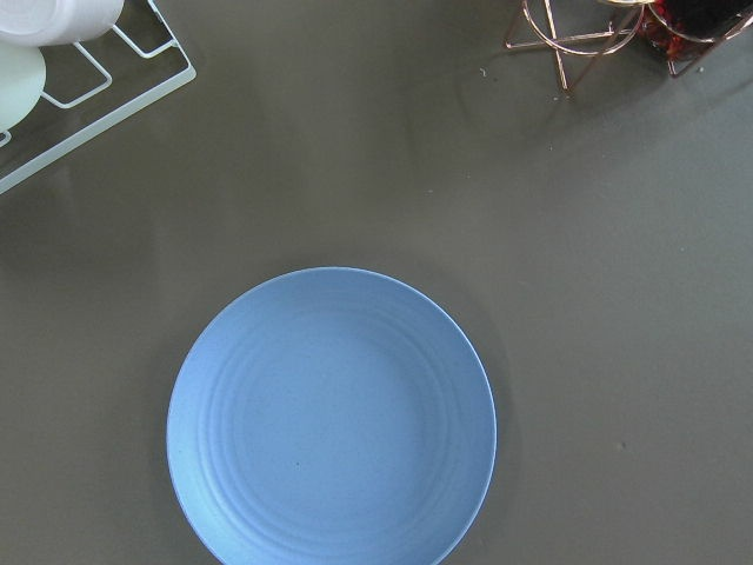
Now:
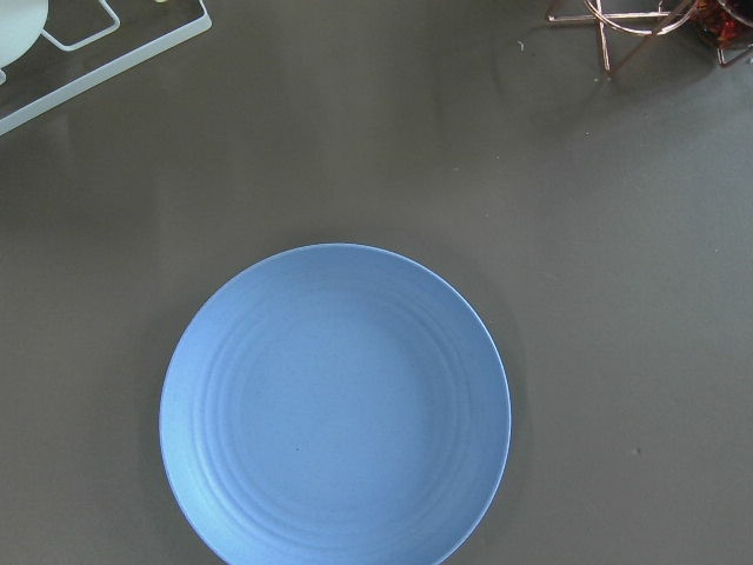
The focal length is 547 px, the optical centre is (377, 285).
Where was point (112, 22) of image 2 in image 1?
[105, 80]
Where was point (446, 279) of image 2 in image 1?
[428, 294]
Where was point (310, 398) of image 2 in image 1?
[306, 414]
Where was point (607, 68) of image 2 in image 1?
[565, 87]
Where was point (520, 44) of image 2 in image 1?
[482, 71]
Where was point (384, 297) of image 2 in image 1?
[370, 314]
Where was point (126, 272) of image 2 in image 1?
[129, 307]
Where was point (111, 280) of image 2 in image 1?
[116, 316]
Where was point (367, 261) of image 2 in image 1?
[352, 282]
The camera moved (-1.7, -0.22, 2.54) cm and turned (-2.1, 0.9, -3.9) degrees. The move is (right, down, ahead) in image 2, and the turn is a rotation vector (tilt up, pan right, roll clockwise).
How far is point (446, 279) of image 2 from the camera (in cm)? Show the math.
Match in image 1: (428, 294)
Lens distortion: small
With the camera's turn undone = (428, 294) rotated by (2.1, -0.9, 3.9) degrees = (419, 277)
Parallax in x = 419 - 446 = -27 px
Pixels from centre = 419 - 377 = 42 px
Depth = (focal length × move right - pixels from centre × move ahead) / parallax = (547 × (-1.7) - 42 × 2.54) / (-27) = (-929.9 - 106.68) / (-27) = -1036.58 / (-27) = 38.4 cm
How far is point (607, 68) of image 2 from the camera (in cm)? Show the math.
Match in image 1: (565, 87)
Lens distortion: small
With the camera's turn undone = (565, 87) rotated by (2.1, -0.9, 3.9) degrees = (572, 78)
Parallax in x = 572 - 607 = -35 px
Pixels from centre = 572 - 377 = 195 px
Depth = (focal length × move right - pixels from centre × move ahead) / parallax = (547 × (-1.7) - 195 × 2.54) / (-35) = (-929.9 - 495.3) / (-35) = -1425.2 / (-35) = 40.7 cm
